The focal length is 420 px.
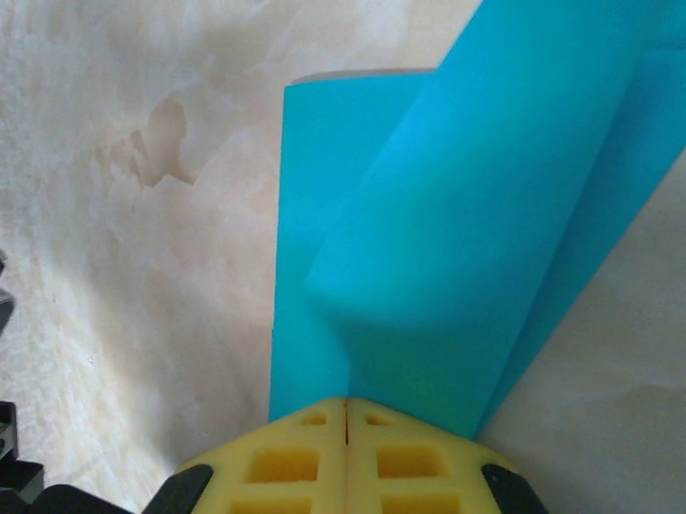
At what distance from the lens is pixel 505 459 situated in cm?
6.6

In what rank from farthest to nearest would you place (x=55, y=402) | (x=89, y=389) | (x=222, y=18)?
(x=55, y=402), (x=89, y=389), (x=222, y=18)

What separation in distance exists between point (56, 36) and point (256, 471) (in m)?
0.223

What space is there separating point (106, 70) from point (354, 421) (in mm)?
164

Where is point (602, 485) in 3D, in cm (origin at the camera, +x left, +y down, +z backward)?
(-3.9, 3.4, -6.3)

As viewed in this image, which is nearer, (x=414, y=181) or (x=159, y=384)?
(x=414, y=181)

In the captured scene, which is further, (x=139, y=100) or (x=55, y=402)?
(x=55, y=402)

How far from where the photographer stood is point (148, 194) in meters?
0.150

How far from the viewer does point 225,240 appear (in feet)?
0.396

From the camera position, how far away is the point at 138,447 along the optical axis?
0.590 ft

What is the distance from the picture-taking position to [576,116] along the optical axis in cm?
5.7

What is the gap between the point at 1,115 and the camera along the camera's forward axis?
0.275 metres

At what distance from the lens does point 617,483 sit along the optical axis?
0.061 meters

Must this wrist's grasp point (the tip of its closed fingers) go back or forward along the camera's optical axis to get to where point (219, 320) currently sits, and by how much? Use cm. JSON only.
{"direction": "forward", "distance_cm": 3.4}

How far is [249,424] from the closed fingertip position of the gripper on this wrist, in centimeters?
4.3

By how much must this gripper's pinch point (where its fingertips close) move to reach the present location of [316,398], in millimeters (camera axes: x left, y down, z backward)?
(7, -3, -6)

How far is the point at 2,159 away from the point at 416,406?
1.111 feet

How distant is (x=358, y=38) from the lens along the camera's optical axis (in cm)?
8.4

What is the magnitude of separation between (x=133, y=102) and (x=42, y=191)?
127mm

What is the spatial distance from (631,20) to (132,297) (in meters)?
0.173

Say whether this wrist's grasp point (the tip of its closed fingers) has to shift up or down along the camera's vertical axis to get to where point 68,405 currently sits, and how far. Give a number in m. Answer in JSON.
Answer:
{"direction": "down", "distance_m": 0.049}

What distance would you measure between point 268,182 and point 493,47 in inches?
2.41

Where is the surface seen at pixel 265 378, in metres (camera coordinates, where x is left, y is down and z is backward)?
(0.021, 0.032, -0.116)

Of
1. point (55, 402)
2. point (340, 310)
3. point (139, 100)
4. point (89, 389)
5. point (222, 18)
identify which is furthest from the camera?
point (55, 402)

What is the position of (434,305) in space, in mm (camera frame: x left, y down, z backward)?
(-16, 8, -75)

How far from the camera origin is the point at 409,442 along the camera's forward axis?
0.071 metres

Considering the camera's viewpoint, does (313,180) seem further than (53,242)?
No
